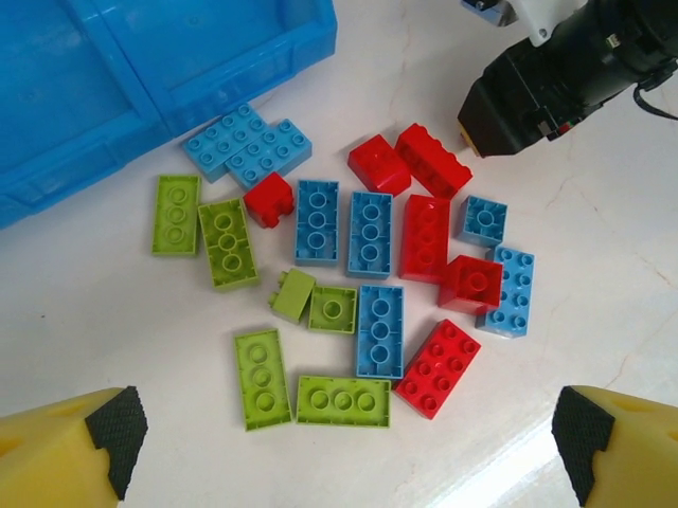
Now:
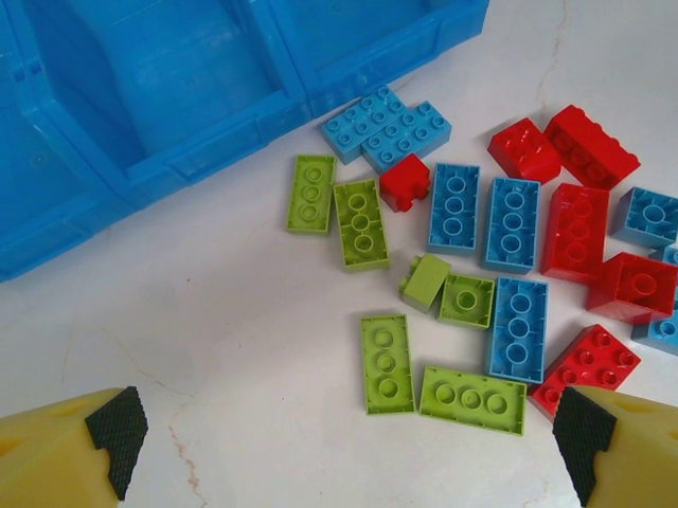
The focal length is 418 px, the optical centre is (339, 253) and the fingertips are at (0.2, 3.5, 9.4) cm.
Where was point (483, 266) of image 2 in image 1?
[346, 275]
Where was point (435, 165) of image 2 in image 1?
[297, 182]
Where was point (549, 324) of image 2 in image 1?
[406, 324]
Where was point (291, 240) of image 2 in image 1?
[158, 264]
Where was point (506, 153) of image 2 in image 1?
[363, 168]
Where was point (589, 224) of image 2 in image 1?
[435, 231]
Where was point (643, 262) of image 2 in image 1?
[476, 263]
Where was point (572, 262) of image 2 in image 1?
[423, 266]
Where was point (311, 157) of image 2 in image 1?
[174, 177]
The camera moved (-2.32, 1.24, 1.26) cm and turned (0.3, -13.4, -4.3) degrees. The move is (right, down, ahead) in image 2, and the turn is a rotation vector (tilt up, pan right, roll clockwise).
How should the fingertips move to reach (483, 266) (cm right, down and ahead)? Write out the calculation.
Match in image 1: (346, 275)
Lens distortion: small
Corrected for the turn = (346, 275) rotated by (-0.3, 13.4, 4.3) degrees = (444, 282)
Disparity in x = 444 − 483 = -39 px
Pixels from centre = 444 − 339 = 105 px
Depth = (focal length × move right − pixels from centre × move ahead) / disparity = (418 × (-2.32) − 105 × 1.26) / (-39) = (-969.76 − 132.3) / (-39) = -1102.06 / (-39) = 28.3 cm
Right of the camera = (x − centre x) × depth / focal length = (483 − 339) × 28.3 / 418 = 9.7 cm
Down from the camera = (y − centre y) × depth / focal length = (266 − 253) × 28.3 / 418 = 0.9 cm
Offset = (right, down, depth) − fingertips = (9.7, 0.9, 28.3) − (0.2, 3.5, 9.4) = (9.5, -2.6, 18.9) cm
Would the fingertips close on that exact spot? no
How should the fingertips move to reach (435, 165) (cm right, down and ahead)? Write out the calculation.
Match in image 1: (297, 182)
Lens distortion: small
Corrected for the turn = (297, 182) rotated by (-0.3, 13.4, 4.3) degrees = (401, 185)
Disparity in x = 401 − 435 = -34 px
Pixels from centre = 401 − 339 = 62 px
Depth = (focal length × move right − pixels from centre × move ahead) / disparity = (418 × (-2.32) − 62 × 1.26) / (-34) = (-969.76 − 78.12) / (-34) = -1047.88 / (-34) = 30.8 cm
Right of the camera = (x − centre x) × depth / focal length = (435 − 339) × 30.8 / 418 = 7.1 cm
Down from the camera = (y − centre y) × depth / focal length = (165 − 253) × 30.8 / 418 = -6.5 cm
Offset = (right, down, depth) − fingertips = (7.1, -6.5, 30.8) − (0.2, 3.5, 9.4) = (6.9, -10.0, 21.4) cm
Would the fingertips close on that exact spot? no
